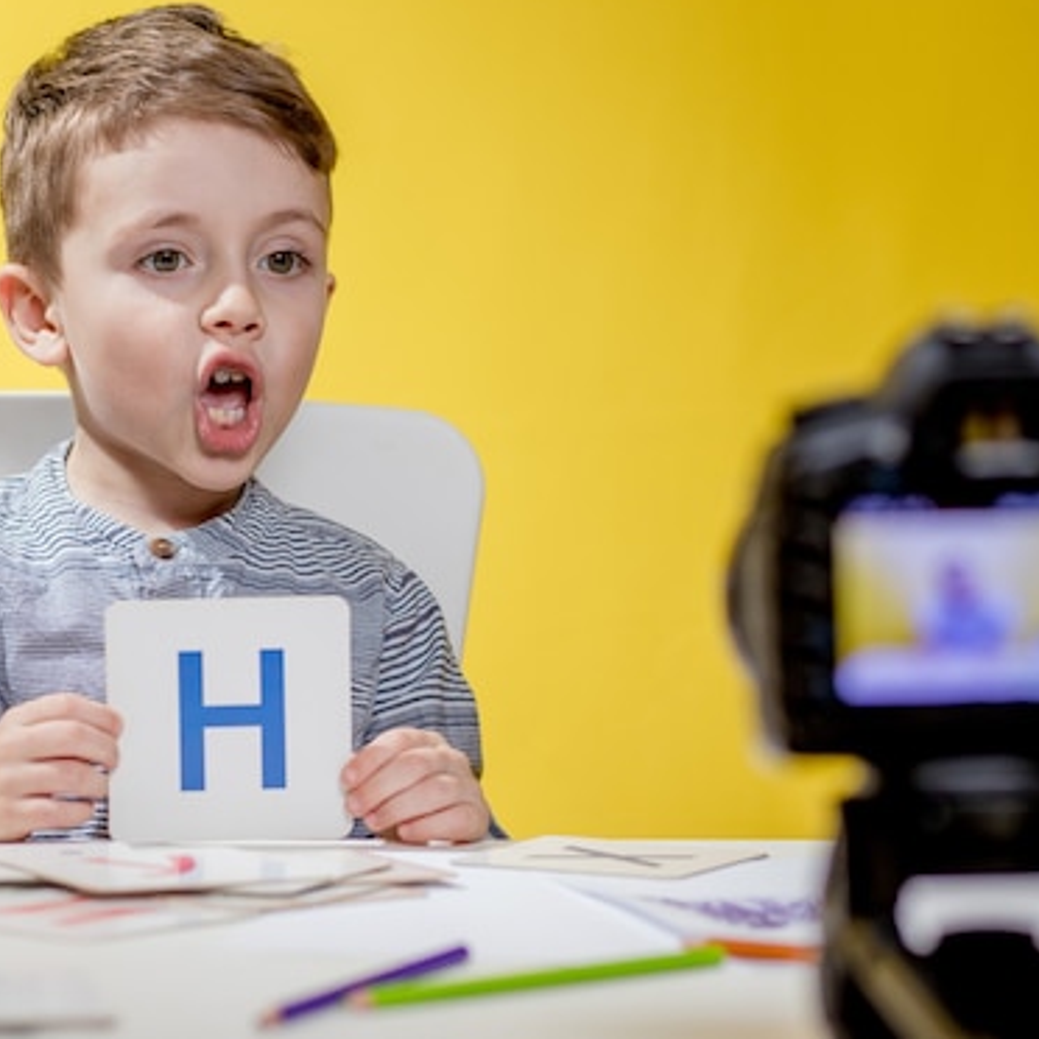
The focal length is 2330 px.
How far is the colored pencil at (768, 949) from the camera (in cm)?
83.0
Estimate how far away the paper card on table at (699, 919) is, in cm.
91.9
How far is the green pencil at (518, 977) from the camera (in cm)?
75.6
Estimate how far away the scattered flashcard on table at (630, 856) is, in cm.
110.2
